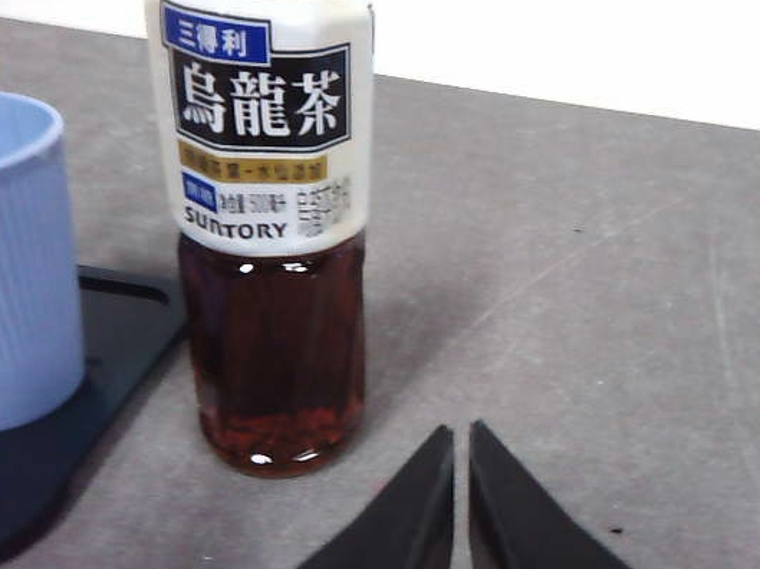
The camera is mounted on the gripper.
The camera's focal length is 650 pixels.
Q1. Is the dark bottle at column 267, row 221 on the left or right of the gripper as seen in the photo?
A1. Pretty sure it's left.

Q2. The dark bottle at column 267, row 221: how far above or below the gripper axis, as the wrist camera sees it? Roughly is fine.
A2. 0.02 metres up.

